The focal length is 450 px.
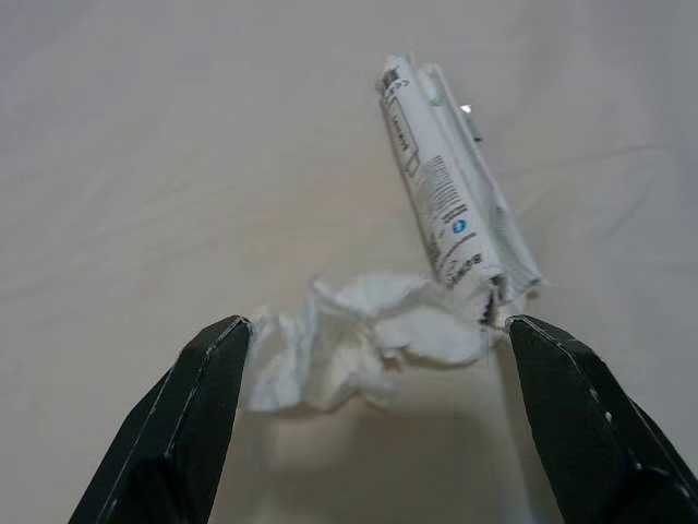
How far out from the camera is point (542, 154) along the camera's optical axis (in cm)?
18.0

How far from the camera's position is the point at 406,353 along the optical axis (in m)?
0.120

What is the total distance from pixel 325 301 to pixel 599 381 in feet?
0.218

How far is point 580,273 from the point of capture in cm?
14.2

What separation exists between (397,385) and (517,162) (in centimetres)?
10.8

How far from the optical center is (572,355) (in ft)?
0.267

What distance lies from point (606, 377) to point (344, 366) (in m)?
0.063

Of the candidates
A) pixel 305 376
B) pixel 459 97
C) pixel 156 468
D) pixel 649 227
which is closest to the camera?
pixel 156 468

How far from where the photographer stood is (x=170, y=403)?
72mm

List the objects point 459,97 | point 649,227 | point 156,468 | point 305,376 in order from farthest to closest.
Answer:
point 459,97 → point 649,227 → point 305,376 → point 156,468

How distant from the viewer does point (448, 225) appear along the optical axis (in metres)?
0.151

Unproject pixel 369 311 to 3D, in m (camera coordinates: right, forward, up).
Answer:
(0.004, 0.117, -0.014)

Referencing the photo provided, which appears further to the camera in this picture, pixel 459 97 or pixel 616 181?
pixel 459 97

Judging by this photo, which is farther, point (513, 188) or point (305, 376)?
point (513, 188)

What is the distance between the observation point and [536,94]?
0.203 meters

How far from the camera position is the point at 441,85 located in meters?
0.217

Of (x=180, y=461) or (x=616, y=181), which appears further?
(x=616, y=181)

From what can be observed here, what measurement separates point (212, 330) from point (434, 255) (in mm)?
80

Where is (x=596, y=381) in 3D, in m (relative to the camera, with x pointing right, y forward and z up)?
(0.041, 0.075, -0.021)

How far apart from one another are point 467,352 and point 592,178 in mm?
93

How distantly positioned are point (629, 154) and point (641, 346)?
0.086 meters

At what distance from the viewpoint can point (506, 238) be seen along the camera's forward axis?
152 mm

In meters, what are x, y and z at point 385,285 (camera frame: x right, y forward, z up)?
(0.008, 0.123, -0.007)
